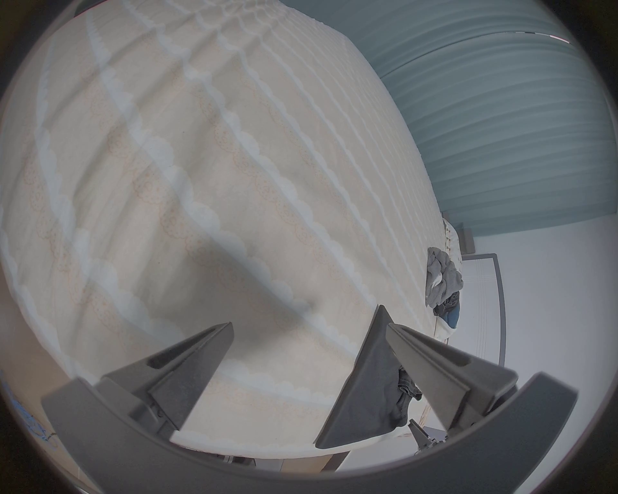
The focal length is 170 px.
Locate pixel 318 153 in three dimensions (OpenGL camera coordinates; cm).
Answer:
(1.3, 11.8, -19.5)

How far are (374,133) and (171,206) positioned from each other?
436 millimetres

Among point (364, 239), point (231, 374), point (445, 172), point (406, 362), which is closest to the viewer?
point (406, 362)

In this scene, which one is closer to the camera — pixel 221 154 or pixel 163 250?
pixel 163 250

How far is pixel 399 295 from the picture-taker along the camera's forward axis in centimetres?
31.7

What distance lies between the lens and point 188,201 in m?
0.099

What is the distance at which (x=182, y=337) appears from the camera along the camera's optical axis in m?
0.086

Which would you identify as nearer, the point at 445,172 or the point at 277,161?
the point at 277,161

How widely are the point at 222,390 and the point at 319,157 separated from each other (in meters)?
0.258

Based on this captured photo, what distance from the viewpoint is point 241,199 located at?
12.7 cm

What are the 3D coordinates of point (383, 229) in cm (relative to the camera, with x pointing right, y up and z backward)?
(13.5, 3.2, -28.6)

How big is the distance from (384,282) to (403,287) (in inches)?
4.28

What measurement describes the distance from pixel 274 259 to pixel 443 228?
142.9 centimetres

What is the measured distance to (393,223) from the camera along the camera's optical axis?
0.326 metres

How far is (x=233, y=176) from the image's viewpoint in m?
0.123

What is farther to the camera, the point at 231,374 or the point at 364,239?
the point at 364,239

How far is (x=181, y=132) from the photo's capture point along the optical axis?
93 mm

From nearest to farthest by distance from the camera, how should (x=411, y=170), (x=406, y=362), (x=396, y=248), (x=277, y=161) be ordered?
(x=406, y=362)
(x=277, y=161)
(x=396, y=248)
(x=411, y=170)

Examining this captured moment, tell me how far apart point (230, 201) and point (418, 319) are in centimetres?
54.4

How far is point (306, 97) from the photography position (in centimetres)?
19.4

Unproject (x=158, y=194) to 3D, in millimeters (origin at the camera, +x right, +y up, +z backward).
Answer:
(-100, 35, -85)

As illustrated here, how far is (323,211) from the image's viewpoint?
7.37 inches

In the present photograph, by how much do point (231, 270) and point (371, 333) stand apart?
21.4 centimetres
